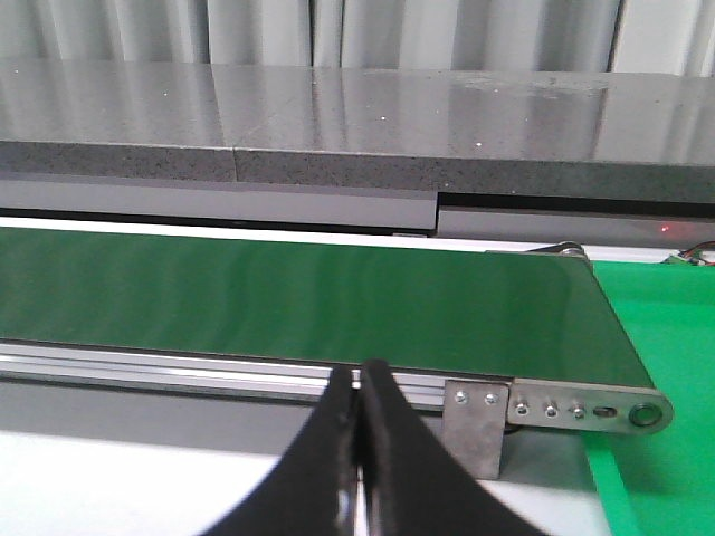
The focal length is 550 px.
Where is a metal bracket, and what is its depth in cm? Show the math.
Pixel: (475, 404)
Edge pixels: (443, 427), (503, 432)
Span in pixels = sqrt((503 - 443)**2 + (432 - 427)**2) = 60 px
Physical span ~ 3.3 cm
Distance from the camera = focal length * physical span / span in pixels = 550 * 3.3 / 60 = 30.2 cm
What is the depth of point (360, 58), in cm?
118.7
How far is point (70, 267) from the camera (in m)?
0.408
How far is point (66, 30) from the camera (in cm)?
124.3
